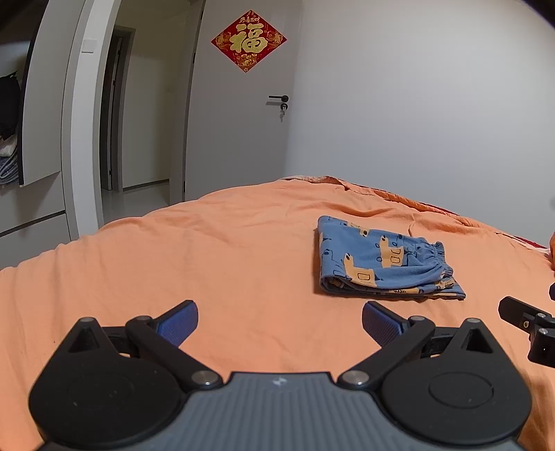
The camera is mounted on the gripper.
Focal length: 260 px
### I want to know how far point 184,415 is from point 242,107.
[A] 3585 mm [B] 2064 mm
B

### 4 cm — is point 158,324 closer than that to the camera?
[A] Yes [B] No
B

